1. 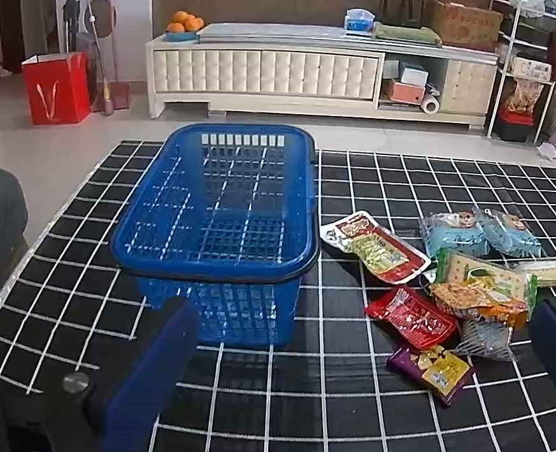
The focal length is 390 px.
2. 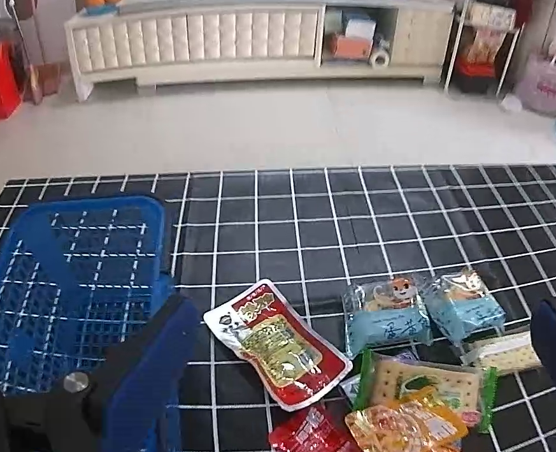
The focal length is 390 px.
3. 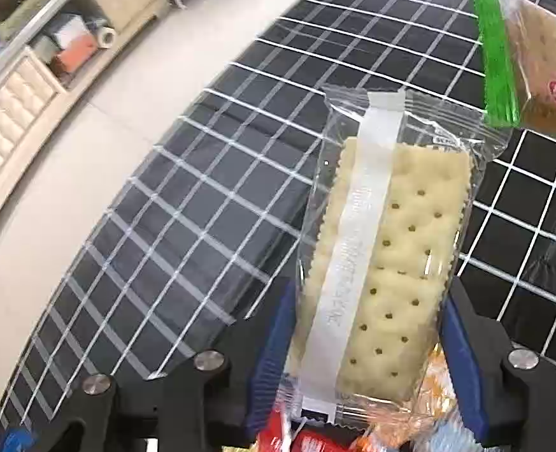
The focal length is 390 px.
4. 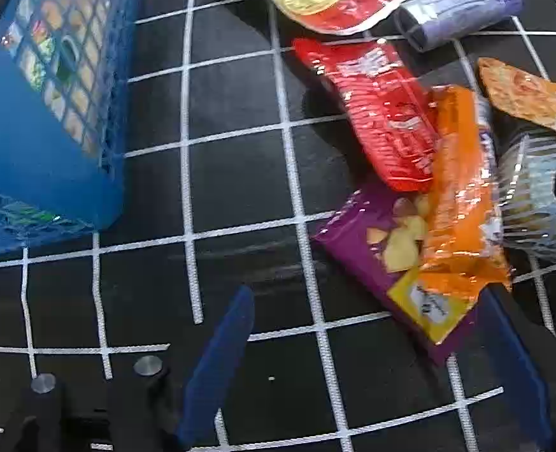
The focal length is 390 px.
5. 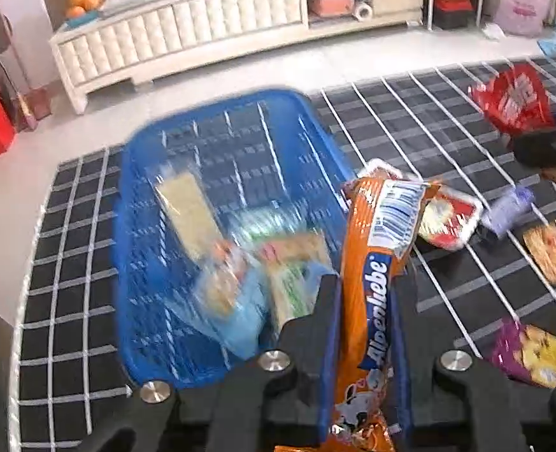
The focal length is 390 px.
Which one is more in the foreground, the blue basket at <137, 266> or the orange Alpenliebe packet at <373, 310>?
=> orange Alpenliebe packet
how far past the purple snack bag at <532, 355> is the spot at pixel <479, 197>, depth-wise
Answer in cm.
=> 12.9
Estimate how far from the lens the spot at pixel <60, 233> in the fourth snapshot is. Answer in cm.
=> 16.5
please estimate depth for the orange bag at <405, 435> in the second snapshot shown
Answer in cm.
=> 27.0
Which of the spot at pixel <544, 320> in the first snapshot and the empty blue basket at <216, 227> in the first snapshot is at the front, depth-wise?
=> spot at pixel <544, 320> in the first snapshot
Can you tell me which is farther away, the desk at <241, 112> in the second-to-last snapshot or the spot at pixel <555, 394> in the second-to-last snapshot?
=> desk at <241, 112> in the second-to-last snapshot
